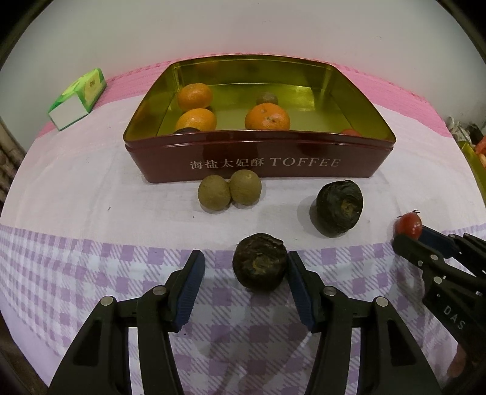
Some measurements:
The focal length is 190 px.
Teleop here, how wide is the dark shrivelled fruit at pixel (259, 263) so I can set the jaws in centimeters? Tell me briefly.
About 3.3cm.
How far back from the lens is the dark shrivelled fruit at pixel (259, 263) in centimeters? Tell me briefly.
Around 10.4cm.
